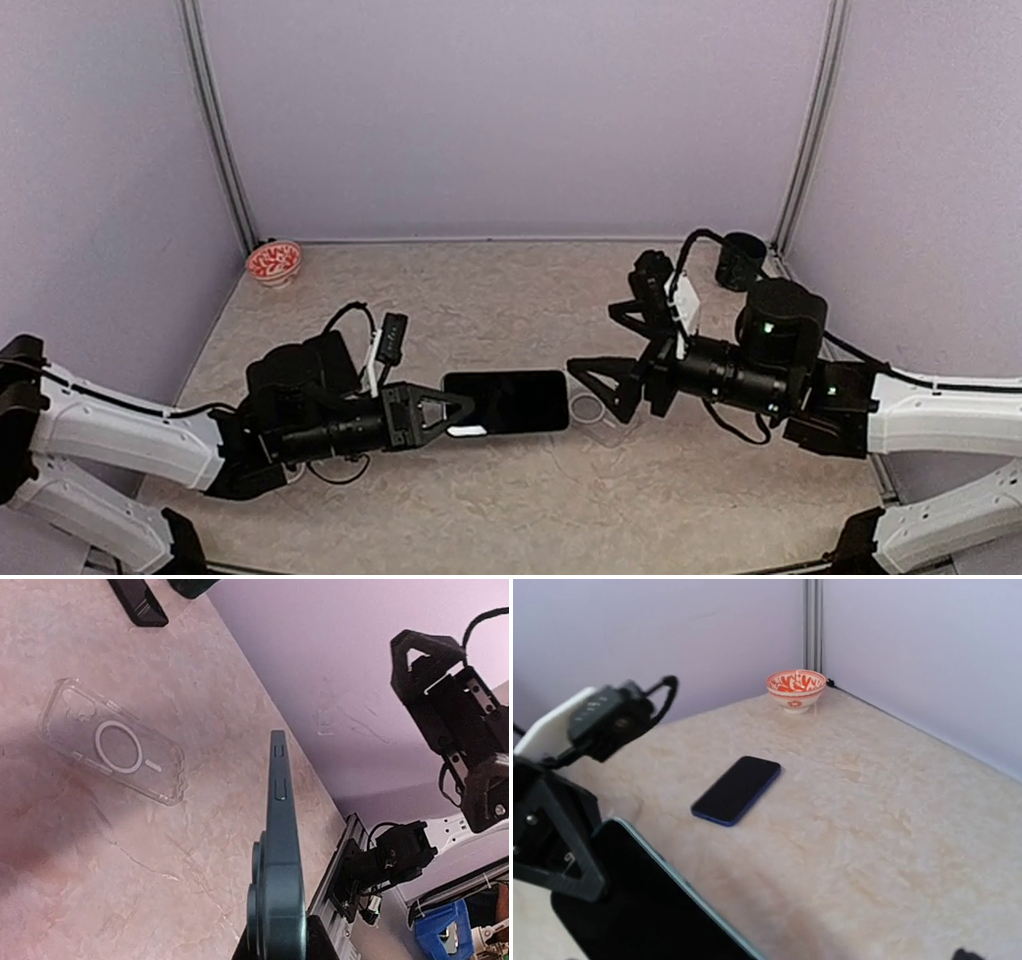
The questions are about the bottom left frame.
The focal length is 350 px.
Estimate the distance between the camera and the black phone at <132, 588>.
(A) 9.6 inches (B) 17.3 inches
(B)
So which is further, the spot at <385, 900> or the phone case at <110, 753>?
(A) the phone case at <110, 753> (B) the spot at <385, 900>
(B)
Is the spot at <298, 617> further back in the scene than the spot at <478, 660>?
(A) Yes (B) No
(A)
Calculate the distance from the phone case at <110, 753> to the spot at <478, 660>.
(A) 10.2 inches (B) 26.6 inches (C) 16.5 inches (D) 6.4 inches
(B)
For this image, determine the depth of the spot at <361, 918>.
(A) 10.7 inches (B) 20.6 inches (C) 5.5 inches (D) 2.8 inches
(B)
